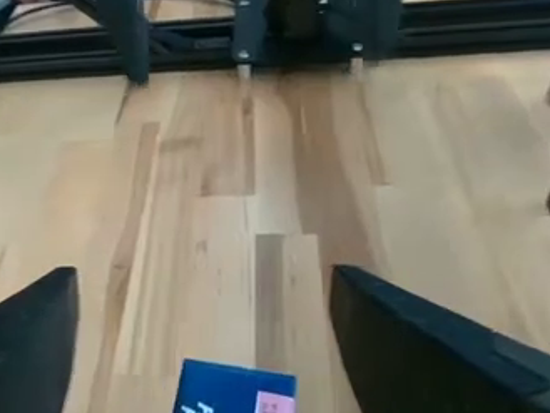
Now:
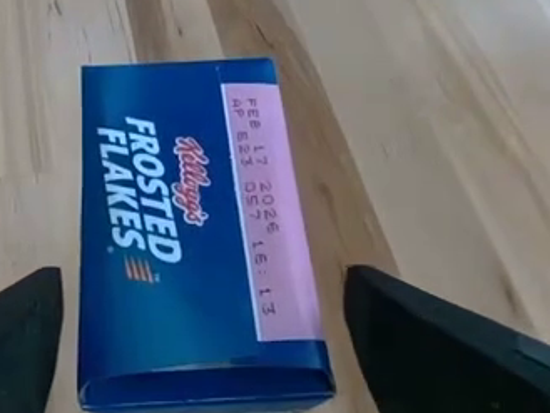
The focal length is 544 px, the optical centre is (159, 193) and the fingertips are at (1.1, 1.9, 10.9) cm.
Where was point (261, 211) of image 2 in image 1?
out of view
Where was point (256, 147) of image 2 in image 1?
out of view
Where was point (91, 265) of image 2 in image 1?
out of view
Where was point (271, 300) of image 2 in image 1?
out of view
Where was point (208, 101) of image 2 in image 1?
[247, 401]
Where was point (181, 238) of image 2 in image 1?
out of view
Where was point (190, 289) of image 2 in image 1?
out of view
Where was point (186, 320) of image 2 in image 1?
out of view
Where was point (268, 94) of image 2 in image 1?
[284, 403]
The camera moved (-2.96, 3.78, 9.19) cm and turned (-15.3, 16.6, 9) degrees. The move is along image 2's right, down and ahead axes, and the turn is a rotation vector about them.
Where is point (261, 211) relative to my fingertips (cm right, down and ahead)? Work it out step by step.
Match in image 1: out of view, so can't triangulate
Depth by eye ~ 9.9 cm
Right of the camera = (x - centre x) * depth / focal length = (261 - 159) * 9.9 / 544 = 1.9 cm
Down from the camera = (y - centre y) * depth / focal length = (211 - 193) * 9.9 / 544 = 0.3 cm
From the fingertips = (right, down, depth) - fingertips = (1.9, 0.3, 9.9) - (1.1, 1.9, 10.9) = (0.8, -1.6, -1.0) cm
Would closing now pinch that exact spot? maybe
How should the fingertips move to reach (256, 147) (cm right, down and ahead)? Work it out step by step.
Match in image 1: out of view, so can't triangulate
Depth by eye ~ 10.6 cm
Right of the camera = (x - centre x) * depth / focal length = (256 - 159) * 10.6 / 544 = 1.9 cm
Down from the camera = (y - centre y) * depth / focal length = (147 - 193) * 10.6 / 544 = -0.9 cm
From the fingertips = (right, down, depth) - fingertips = (1.9, -0.9, 10.6) - (1.1, 1.9, 10.9) = (0.8, -2.8, -0.3) cm
Would closing now pinch that exact spot? no
